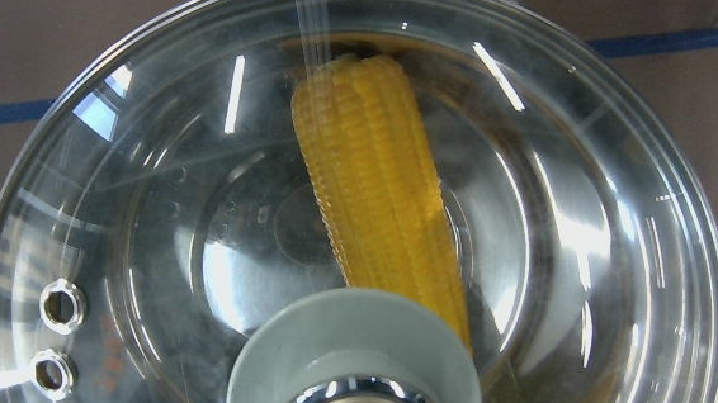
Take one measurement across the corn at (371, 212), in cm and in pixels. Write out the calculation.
Physical size: about 4.5 cm
Edge pixels: (327, 226), (439, 192)
Size in the image = sqrt((439 - 327)^2 + (226 - 192)^2) = 117 px
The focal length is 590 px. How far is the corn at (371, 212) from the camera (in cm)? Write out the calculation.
Distance = focal length * physical size / size in the image = 590 * 4.5 / 117 = 22.7 cm
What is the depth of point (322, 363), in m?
0.145
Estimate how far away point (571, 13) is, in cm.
29.9
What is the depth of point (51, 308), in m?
0.205
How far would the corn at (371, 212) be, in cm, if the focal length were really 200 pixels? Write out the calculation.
Distance = focal length * physical size / size in the image = 200 * 4.5 / 117 = 7.7 cm
